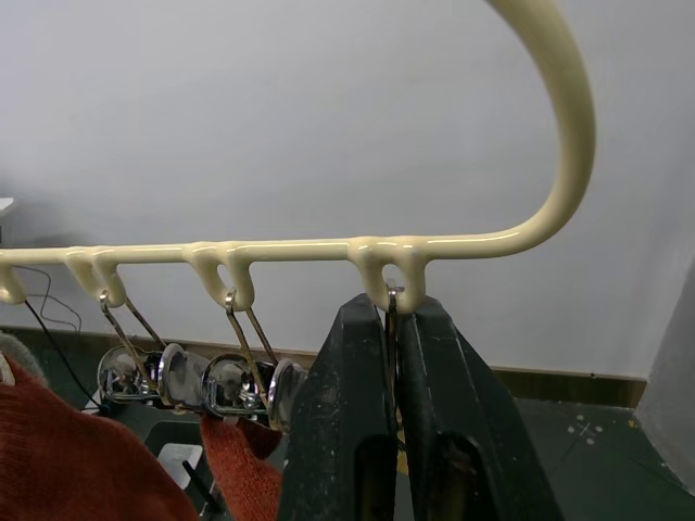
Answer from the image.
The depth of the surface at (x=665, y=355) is 83.4 cm.
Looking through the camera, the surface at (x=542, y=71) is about 6.9 cm away.
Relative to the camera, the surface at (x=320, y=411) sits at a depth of 6.3 cm.
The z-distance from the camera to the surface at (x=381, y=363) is 7.0 cm.
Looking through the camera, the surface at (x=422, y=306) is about 8.5 cm away.
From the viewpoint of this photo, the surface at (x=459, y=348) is 7.4 cm away.
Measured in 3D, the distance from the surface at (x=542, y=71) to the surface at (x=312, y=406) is 6.5 cm.
